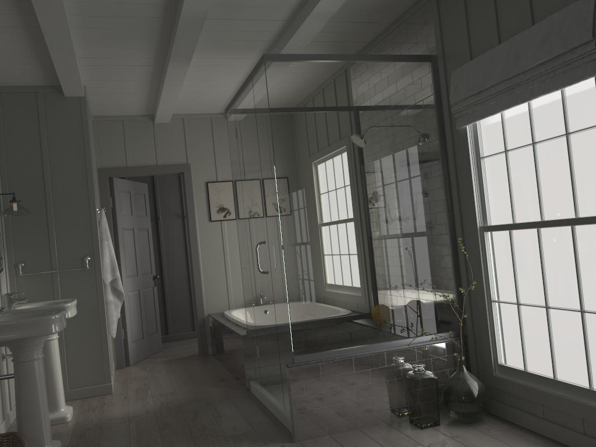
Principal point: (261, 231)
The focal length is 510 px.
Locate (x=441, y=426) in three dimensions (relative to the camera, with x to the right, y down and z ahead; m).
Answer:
(1.08, 1.17, 3.10)

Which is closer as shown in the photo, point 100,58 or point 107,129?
point 100,58

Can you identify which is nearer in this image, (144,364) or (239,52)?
(239,52)

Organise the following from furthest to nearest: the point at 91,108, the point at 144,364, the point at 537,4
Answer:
the point at 144,364 > the point at 91,108 > the point at 537,4

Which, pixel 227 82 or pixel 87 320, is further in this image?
pixel 227 82

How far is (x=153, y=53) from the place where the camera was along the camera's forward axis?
407 centimetres

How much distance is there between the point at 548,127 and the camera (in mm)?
2681

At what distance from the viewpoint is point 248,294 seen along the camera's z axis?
4113 millimetres

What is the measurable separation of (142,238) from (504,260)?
14.2 feet

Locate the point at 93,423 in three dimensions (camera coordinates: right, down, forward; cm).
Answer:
(-124, 142, 380)

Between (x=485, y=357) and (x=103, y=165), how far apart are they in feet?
14.0

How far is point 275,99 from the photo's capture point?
318cm

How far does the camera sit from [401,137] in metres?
3.40

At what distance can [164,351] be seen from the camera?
633 cm

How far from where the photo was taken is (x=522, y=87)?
271 cm

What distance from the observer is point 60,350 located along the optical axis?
449cm

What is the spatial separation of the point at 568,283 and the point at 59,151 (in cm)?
402

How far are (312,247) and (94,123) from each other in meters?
3.51

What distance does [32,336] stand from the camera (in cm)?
298

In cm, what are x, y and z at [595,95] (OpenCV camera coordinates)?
(156, -64, 241)

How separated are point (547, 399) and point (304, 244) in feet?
5.17

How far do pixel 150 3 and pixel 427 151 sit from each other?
6.68 ft

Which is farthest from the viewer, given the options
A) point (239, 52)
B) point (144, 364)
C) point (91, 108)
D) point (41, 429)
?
point (144, 364)
